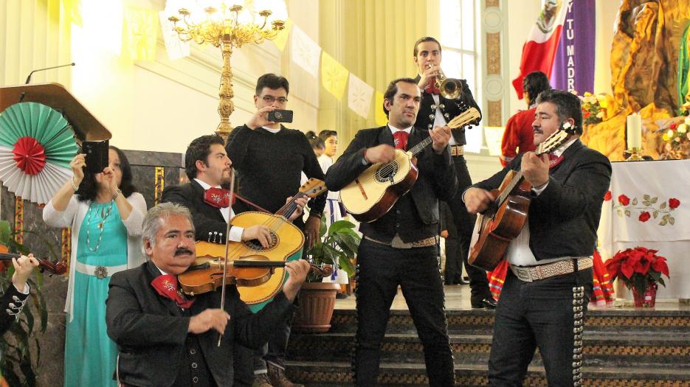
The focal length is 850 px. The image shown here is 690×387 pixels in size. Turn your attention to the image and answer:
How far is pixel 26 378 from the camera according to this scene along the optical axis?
15.0ft

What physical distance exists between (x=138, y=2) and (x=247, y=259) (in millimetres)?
4690

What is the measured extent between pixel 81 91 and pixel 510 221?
4265 mm

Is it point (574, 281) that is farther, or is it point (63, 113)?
point (63, 113)

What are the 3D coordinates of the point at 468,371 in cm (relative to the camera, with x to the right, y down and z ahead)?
(74, 106, 507)

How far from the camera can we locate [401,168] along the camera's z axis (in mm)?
4254

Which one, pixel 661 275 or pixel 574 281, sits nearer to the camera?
pixel 574 281

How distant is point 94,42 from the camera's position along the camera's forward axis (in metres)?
6.80

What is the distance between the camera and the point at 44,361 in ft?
16.1

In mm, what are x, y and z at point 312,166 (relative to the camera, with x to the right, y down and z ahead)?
(-189, -159, 4980)

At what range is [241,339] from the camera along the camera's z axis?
3357mm

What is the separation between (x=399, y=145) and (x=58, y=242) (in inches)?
82.0

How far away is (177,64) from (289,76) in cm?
280

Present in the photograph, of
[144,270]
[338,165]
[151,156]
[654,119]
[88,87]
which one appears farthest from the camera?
[654,119]

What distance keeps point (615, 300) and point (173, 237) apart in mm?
4053

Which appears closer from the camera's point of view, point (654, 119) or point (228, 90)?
point (228, 90)

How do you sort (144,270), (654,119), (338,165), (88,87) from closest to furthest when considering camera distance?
(144,270), (338,165), (88,87), (654,119)

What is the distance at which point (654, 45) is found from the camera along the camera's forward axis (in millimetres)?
12203

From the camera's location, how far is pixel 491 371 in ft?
11.9

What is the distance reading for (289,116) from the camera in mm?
4641

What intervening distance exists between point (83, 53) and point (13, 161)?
2.55 meters

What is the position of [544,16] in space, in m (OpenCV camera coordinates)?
(2.82, -2.50, 12.09)

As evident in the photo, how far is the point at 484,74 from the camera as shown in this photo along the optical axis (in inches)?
583
